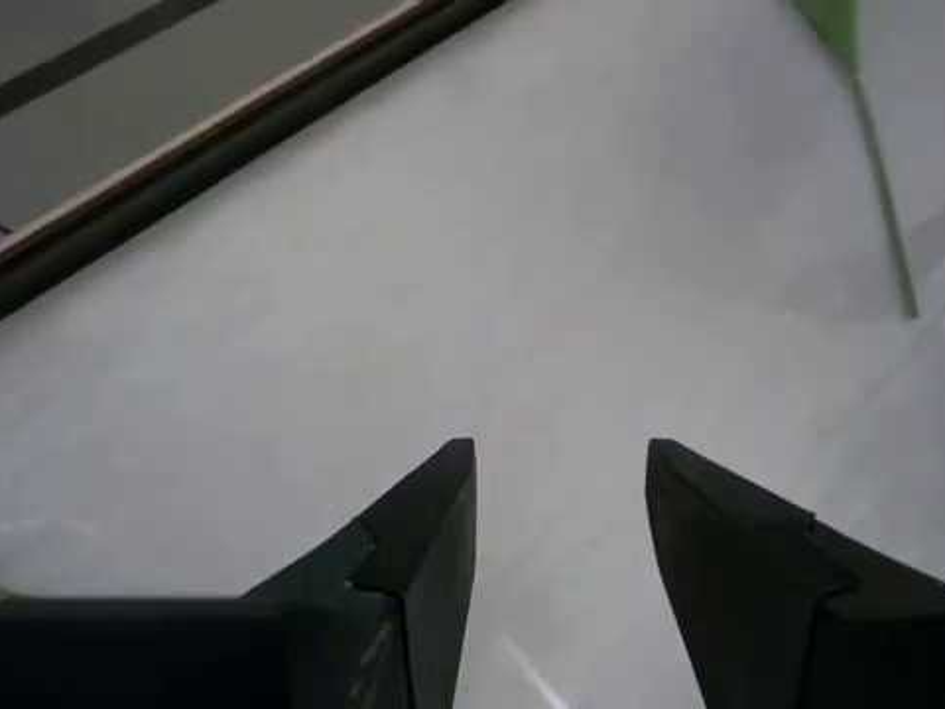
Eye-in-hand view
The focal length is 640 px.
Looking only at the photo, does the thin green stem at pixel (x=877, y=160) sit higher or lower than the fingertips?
higher
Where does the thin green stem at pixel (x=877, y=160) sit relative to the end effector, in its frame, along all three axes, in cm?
right: 23.3 cm, up: 3.7 cm, forward: 34.1 cm
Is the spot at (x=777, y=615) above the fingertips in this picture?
no
